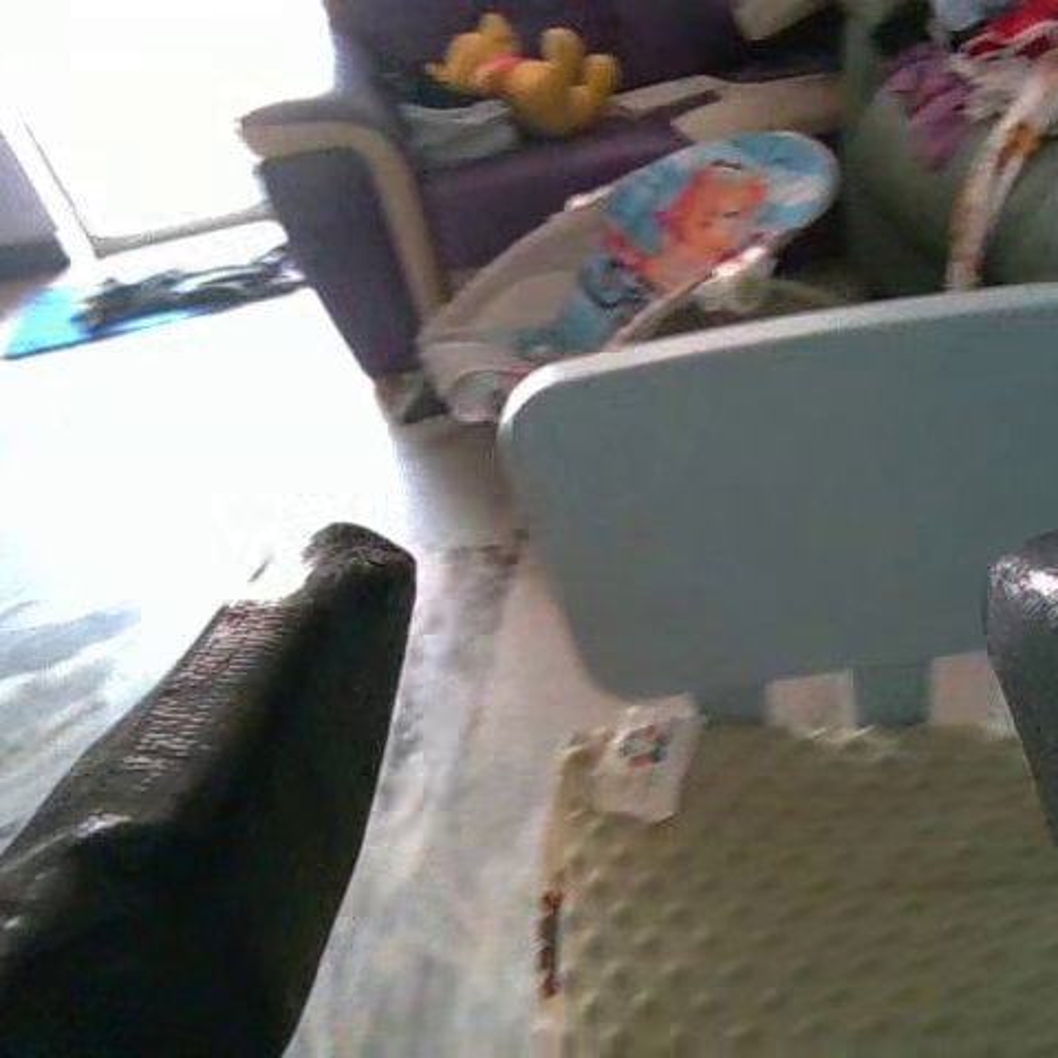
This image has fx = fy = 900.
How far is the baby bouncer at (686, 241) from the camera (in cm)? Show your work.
Physical size ≈ 66.9 cm
Opposite edges: (422, 356), (835, 178)
Size in pixels = √((835 − 422)² + (356 − 178)²) = 450 px
Distance = focal length × physical size ÷ size in pixels = 900 × 66.9 ÷ 450 = 133.8 cm
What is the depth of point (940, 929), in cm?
42.1
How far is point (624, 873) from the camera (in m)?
0.451
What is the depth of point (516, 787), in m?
1.005
